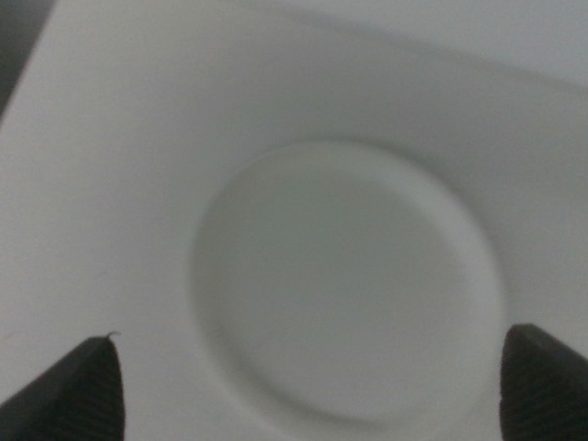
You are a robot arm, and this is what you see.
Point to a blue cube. not in view
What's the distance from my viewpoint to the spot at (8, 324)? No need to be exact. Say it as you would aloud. three hundred forty-eight millimetres
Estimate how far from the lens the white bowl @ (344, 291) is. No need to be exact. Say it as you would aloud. three hundred ninety-three millimetres
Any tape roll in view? no
